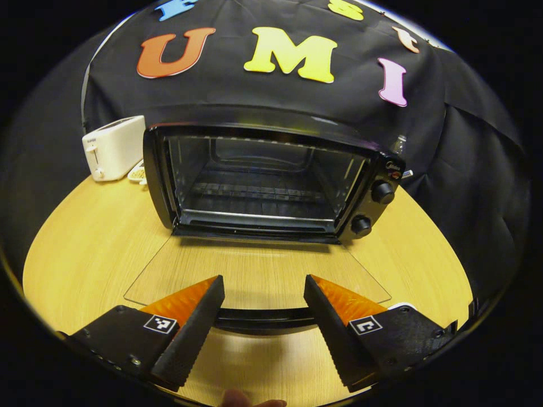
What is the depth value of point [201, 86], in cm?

46.9

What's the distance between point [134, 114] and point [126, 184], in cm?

40.4

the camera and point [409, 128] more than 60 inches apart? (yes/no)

no

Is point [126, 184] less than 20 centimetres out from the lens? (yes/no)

no

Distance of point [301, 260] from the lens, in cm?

26.0

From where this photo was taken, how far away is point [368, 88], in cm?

49.3

